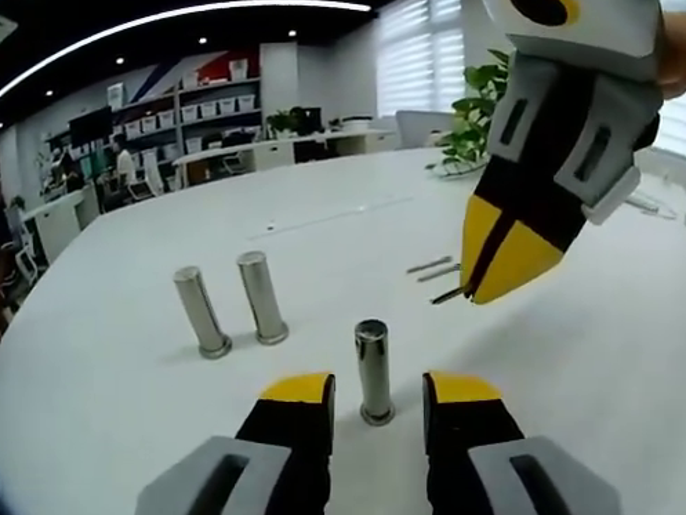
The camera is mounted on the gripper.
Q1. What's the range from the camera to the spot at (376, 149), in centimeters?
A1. 321.4 cm.

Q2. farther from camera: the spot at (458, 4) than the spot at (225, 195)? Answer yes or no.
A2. Yes.

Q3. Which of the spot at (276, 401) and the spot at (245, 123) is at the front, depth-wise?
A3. The spot at (276, 401).

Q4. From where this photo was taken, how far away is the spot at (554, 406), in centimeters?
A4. 11.9 cm.

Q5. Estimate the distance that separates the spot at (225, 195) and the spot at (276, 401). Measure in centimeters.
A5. 66.7 cm.

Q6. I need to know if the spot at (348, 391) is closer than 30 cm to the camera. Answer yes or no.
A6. Yes.

